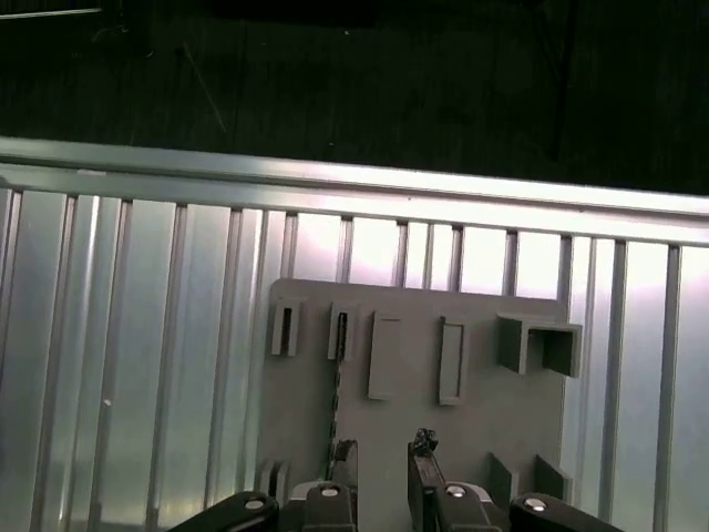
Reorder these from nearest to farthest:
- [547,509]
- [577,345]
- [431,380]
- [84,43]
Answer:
[547,509], [577,345], [431,380], [84,43]

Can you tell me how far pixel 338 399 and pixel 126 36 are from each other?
122.4 cm

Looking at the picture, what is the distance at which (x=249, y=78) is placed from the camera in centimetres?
112.8

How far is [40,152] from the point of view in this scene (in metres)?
0.31

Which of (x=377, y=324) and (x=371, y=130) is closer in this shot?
(x=377, y=324)

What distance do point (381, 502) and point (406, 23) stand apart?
1.18 m

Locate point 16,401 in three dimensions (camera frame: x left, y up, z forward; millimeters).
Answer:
(236, -91, 302)

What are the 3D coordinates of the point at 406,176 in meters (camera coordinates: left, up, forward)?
(-0.037, 0.067, 0.313)

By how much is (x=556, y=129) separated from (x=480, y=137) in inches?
7.74

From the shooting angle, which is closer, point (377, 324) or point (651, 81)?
point (377, 324)

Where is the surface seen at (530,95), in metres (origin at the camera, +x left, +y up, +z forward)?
(-0.461, 0.459, 1.142)

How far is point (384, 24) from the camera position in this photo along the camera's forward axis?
114.9cm

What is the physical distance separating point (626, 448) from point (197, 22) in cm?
128.0

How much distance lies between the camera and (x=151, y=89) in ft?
3.67

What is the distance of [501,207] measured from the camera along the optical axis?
1.035 ft

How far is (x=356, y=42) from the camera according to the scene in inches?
45.06

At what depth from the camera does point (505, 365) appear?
289 millimetres

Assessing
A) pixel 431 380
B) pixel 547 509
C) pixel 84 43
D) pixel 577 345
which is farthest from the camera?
pixel 84 43

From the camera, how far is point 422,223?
314mm

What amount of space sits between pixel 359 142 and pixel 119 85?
0.64 meters

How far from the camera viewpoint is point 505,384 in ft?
1.00

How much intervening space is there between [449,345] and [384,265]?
70 millimetres
